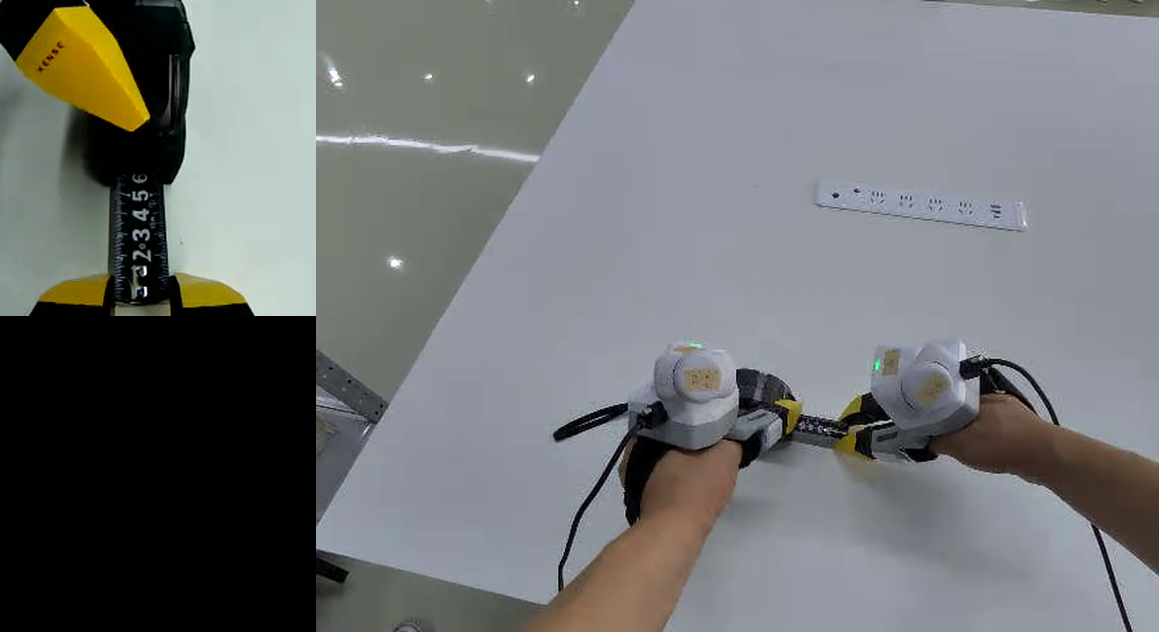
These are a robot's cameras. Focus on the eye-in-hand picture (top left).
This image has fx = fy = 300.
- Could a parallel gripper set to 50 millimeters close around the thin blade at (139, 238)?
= Yes
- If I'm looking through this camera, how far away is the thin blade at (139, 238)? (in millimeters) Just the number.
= 120
